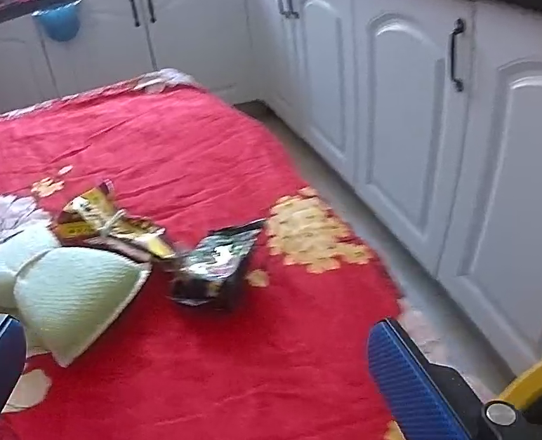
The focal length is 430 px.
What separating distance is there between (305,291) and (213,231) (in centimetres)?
8.6

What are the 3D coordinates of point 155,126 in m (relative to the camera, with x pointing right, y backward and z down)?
(-0.136, -0.493, -0.112)

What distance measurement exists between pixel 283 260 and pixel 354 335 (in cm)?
7.9

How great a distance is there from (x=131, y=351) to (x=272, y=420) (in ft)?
0.317

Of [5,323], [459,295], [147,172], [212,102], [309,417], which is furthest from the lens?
[459,295]

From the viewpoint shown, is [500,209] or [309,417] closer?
[309,417]

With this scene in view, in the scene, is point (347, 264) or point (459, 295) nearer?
point (347, 264)

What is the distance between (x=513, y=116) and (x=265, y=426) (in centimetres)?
58.3

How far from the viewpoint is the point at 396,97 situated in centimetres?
86.9

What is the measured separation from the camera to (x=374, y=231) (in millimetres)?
1153

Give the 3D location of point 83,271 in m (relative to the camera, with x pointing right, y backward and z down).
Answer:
(-0.119, -0.256, 0.034)

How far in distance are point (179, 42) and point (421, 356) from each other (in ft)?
5.468

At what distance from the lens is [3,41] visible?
128.6 cm

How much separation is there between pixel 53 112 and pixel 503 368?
93.4 centimetres

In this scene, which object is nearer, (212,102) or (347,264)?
(347,264)

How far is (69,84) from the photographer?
4.818 feet

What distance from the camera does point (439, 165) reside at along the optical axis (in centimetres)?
79.6

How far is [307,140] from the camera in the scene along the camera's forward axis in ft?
4.799

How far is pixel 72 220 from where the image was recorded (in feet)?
1.048

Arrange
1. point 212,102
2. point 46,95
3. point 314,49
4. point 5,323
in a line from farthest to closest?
1. point 46,95
2. point 314,49
3. point 212,102
4. point 5,323

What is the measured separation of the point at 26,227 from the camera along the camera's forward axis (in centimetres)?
34.7

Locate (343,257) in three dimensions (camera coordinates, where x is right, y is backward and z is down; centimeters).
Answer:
(4.9, -28.7, 2.5)

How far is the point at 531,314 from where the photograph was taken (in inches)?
24.32
